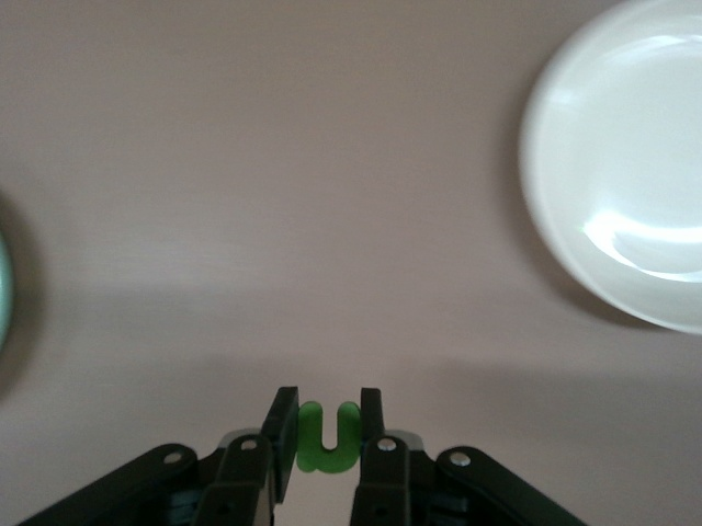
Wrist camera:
Of the spot at pixel (x=48, y=311) and the cream plate near (x=625, y=153), the shallower in depth is the cream plate near (x=625, y=153).
The distance from the spot at pixel (x=370, y=70) to the cream plate near (x=625, y=153) is 6.7 in.
The spot at pixel (x=195, y=228) sits 11.6 in from the camera.
Along the camera's viewing axis, the spot at pixel (x=510, y=352) is 10.6 in out.
Measured point to point, the spot at pixel (x=195, y=228) and the spot at pixel (x=510, y=352) are 8.9 in apart.
